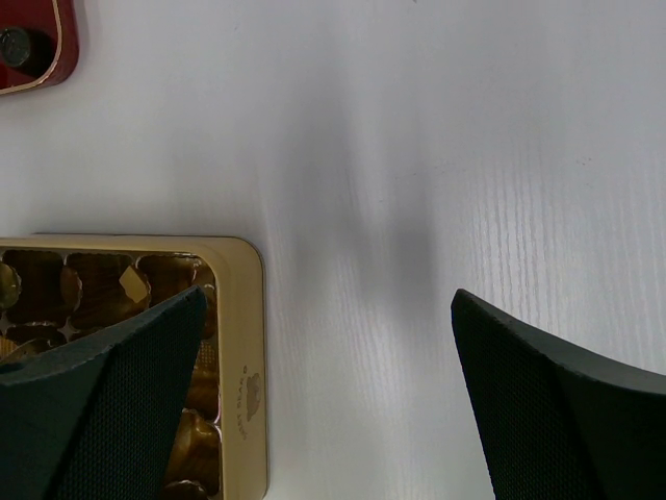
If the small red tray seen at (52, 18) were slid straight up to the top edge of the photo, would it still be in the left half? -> Yes
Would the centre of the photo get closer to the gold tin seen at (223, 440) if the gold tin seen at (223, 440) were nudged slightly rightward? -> Yes
